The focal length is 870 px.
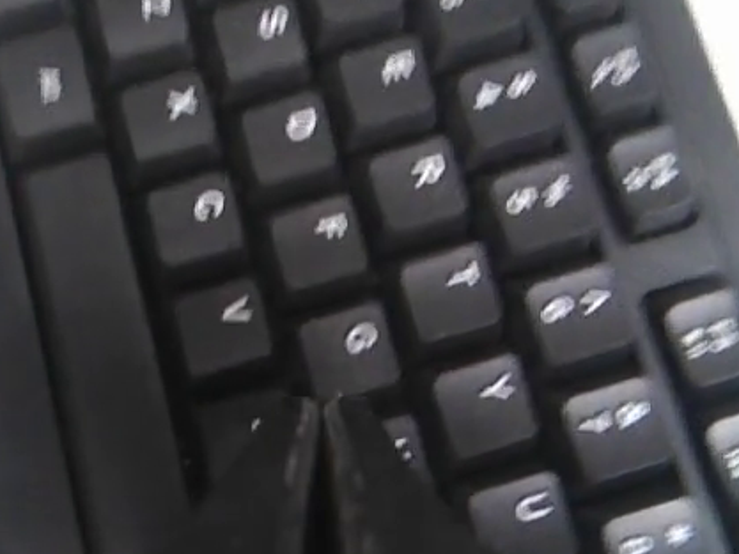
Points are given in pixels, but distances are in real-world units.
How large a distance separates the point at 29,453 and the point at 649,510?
100 millimetres

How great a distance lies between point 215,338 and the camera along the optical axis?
0.143m

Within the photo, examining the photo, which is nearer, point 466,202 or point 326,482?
point 326,482

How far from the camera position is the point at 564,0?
0.156 metres

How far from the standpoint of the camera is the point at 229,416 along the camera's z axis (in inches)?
5.56

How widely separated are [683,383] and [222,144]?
8.6cm

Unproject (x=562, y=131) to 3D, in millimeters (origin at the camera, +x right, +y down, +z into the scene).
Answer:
(33, -25, 154)

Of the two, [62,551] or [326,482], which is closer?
[326,482]

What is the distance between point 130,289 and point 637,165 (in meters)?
0.088

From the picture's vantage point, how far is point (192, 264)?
145 mm

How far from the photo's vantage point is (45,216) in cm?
14.7

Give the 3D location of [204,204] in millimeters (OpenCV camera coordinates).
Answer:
(-28, -12, 147)

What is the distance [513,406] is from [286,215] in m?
0.049

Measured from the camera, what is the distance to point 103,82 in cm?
15.2

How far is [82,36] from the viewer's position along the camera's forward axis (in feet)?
0.502

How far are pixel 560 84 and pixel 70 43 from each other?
8.6 cm

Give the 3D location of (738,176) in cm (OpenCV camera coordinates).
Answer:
(6.3, -1.7, 15.5)

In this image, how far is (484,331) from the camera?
0.146 metres

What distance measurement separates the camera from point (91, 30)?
6.00 inches

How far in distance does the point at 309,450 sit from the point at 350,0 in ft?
0.290

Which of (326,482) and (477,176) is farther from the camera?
(477,176)
